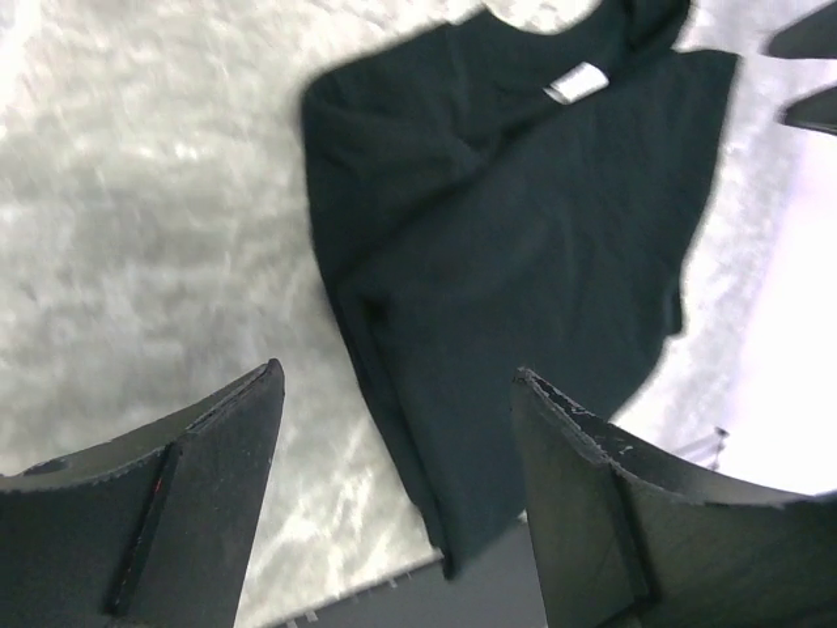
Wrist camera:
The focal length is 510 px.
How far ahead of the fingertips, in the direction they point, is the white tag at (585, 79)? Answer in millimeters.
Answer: 182 mm
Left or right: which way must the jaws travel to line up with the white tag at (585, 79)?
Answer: Right
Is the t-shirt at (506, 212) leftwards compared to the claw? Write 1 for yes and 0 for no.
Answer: 0
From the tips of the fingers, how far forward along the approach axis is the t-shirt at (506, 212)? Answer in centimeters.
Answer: 11.8 cm
